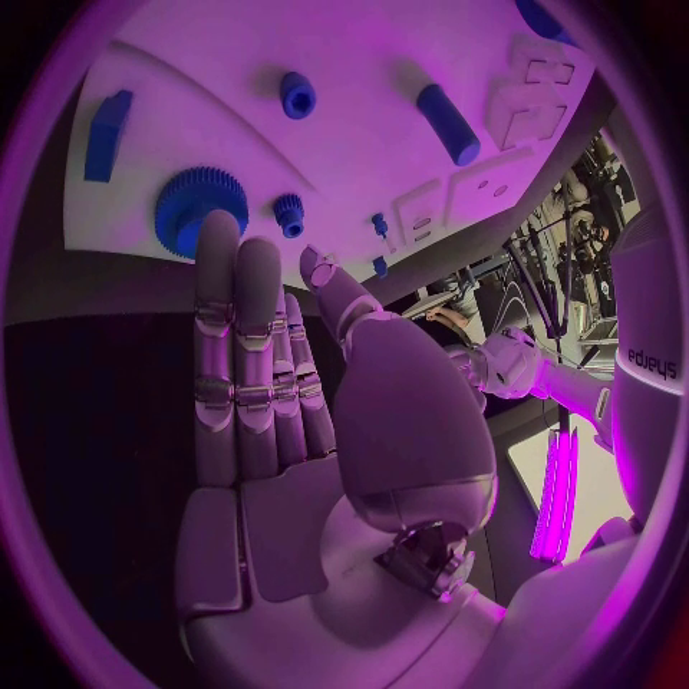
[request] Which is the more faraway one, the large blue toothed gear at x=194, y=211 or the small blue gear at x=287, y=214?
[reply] small blue gear
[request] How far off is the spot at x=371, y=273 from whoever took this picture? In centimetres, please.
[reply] 33.7
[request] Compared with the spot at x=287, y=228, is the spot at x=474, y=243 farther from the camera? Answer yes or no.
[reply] Yes.
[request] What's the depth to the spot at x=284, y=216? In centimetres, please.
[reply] 12.1
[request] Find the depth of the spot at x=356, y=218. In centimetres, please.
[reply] 17.9
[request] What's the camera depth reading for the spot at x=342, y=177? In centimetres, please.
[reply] 12.1
